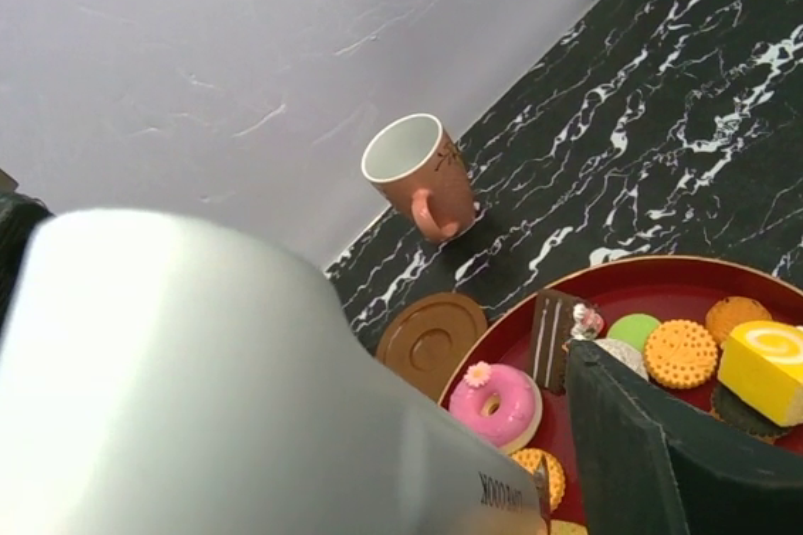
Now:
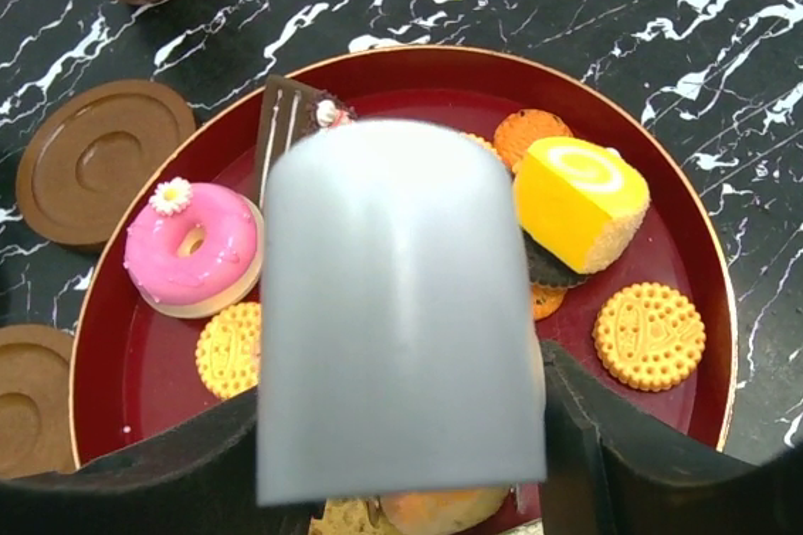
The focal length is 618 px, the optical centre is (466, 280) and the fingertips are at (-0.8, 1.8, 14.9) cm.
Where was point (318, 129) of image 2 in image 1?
[574, 324]
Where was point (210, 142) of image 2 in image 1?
[498, 334]
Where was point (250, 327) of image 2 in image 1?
[532, 466]
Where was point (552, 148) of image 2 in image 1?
[749, 331]
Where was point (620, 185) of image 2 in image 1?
out of view
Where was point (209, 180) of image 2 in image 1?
[499, 361]
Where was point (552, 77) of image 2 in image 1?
[748, 273]
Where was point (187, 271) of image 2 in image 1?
[490, 426]
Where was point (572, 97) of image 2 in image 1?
[766, 286]
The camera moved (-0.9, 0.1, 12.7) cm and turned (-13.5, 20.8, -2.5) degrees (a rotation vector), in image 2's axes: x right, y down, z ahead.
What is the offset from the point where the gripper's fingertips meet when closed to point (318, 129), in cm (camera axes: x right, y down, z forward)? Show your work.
Match in image 1: (574, 324)
Lens distortion: small
Without the rotation = (574, 324) rotated by (13.5, -20.8, 2.5) degrees = (347, 175)
Disparity in y = 175 - 129 = 46 px
Pixels from centre = 175 - 280 = -105 px
Depth = (focal length * move down - pixels from centre * move ahead) / disparity = (618 * 0.1 - (-105) * 12.7) / 46 = (61.8 - (-1333.5)) / 46 = 1395.3 / 46 = 30.3 cm
Right of the camera = (x - centre x) * depth / focal length = (318 - 466) * 30.3 / 618 = -7.3 cm
Down from the camera = (y - centre y) * depth / focal length = (129 - 280) * 30.3 / 618 = -7.4 cm
From the fingertips = (right, down, depth) - fingertips = (-7.3, -7.4, 30.3) - (-0.8, 1.8, 14.9) = (-6.5, -9.2, 15.4) cm
Would closing now pinch that exact spot? no
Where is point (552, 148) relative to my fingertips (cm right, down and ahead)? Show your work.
Match in image 1: (749, 331)
Lens distortion: too large to triangulate
Depth by eye ≈ 27.3 cm
Right of the camera = (x - centre x) * depth / focal length = (552 - 466) * 27.3 / 618 = 3.8 cm
Down from the camera = (y - centre y) * depth / focal length = (148 - 280) * 27.3 / 618 = -5.8 cm
From the fingertips = (right, down, depth) - fingertips = (3.8, -5.8, 27.3) - (-0.8, 1.8, 14.9) = (4.6, -7.6, 12.4) cm
Would closing now pinch that exact spot? no
